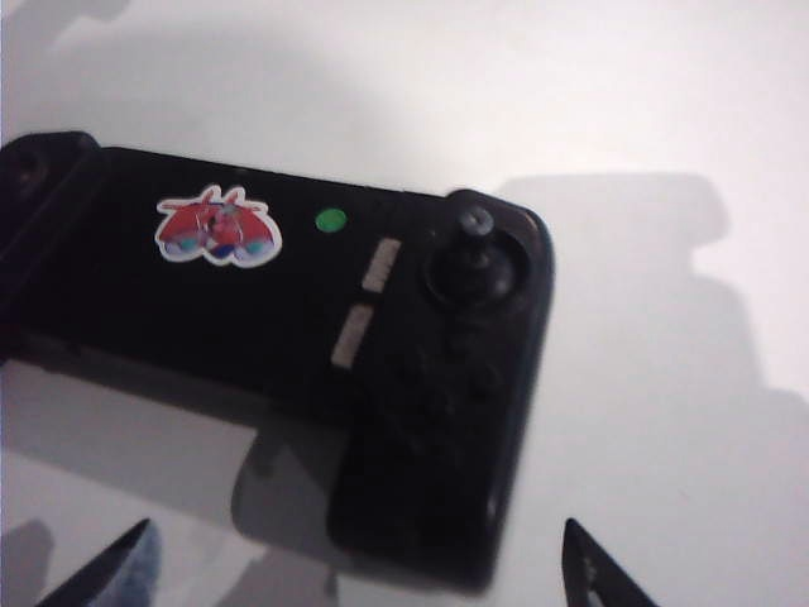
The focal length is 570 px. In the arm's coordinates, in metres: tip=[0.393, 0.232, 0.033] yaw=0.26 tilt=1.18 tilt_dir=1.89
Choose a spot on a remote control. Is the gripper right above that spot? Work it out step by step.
Remote control: pixel (383, 312)
Going straight down, the gripper lands at: (396, 574)
Gap right in the picture ~ -0.005 m
Gap up in the picture ~ 0.063 m
Picture right, in the arm's axes = (cos(yaw), sin(yaw)) = (cos(0.26), sin(0.26)) = (0.966, 0.257)
Picture up, in the arm's axes = (-sin(yaw), cos(yaw)) = (-0.257, 0.966)
Move = gap right * picture right + gap up * picture up = -0.005 * (0.966, 0.257) + 0.063 * (-0.257, 0.966) = (-0.021, 0.060) m
Goal = tip + move = (0.393, 0.232) + (-0.021, 0.060) = (0.372, 0.292) m
Length of the move = sqrt((-0.021)**2 + 0.060**2) = 0.064 m
Lined up (within 0.02 m)? 0.064 >= 0.02, so no
